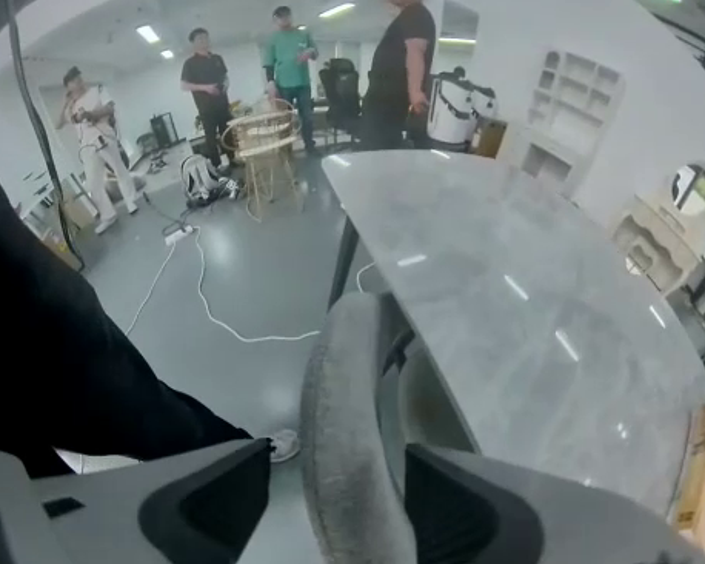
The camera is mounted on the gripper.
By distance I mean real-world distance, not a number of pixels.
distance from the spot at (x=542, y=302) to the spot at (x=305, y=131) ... 3.4 m
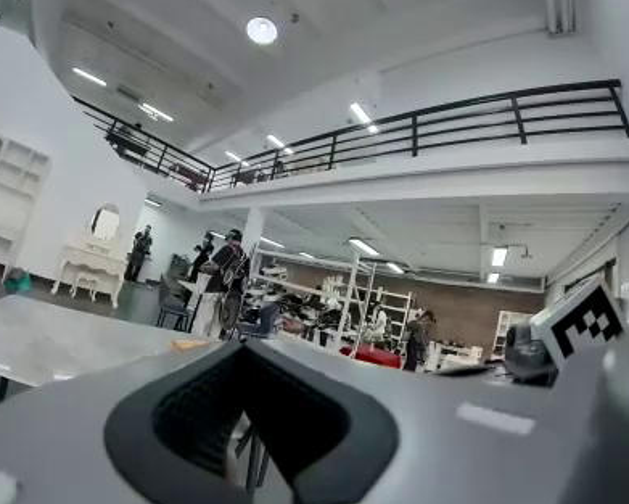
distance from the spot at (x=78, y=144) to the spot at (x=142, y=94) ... 5.4 m
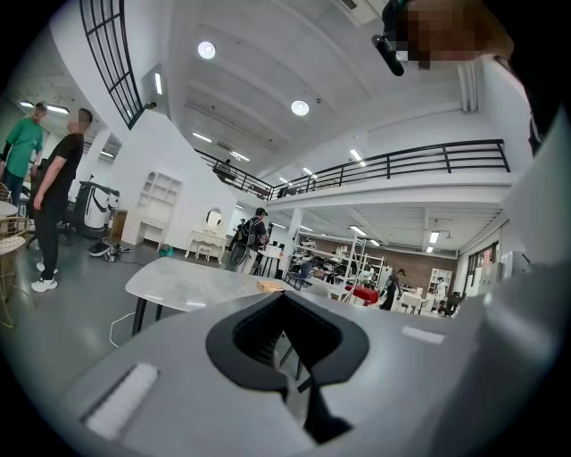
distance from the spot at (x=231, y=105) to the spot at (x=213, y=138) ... 3.0 m
